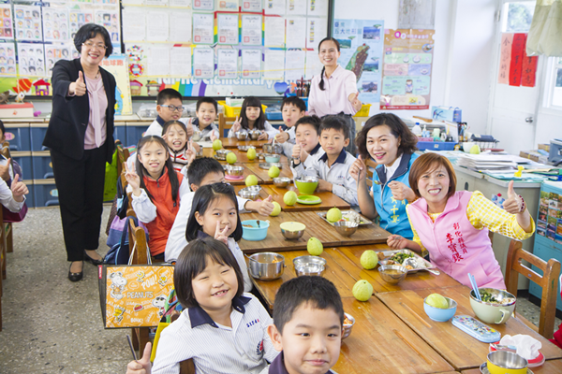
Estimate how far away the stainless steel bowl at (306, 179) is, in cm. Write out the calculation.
Endpoints: (295, 179), (318, 179)
Real size ≈ 14.5 cm
Size in the image = 318 - 295 = 23 px
Focal length ≈ 500 px
Distance from the camera = focal length × real size / size in the image = 500 × 14.5 / 23 = 315.2 cm
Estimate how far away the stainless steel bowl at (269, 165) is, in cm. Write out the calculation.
Endpoints: (258, 165), (282, 165)
Real size ≈ 17.7 cm
Size in the image = 282 - 258 = 24 px
Distance from the camera = focal length × real size / size in the image = 500 × 17.7 / 24 = 368.8 cm
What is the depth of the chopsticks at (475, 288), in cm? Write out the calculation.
Endpoints: (469, 273), (480, 300)
Real size ≈ 9.6 cm
Size in the image = √((480 - 469)² + (300 - 273)²) = 29 px
Distance from the camera = focal length × real size / size in the image = 500 × 9.6 / 29 = 165.5 cm
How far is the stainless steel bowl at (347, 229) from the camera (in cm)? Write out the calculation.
Endpoints: (333, 224), (357, 228)
Real size ≈ 11.0 cm
Size in the image = √((357 - 333)² + (228 - 224)²) = 24 px
Distance from the camera = focal length × real size / size in the image = 500 × 11.0 / 24 = 229.2 cm
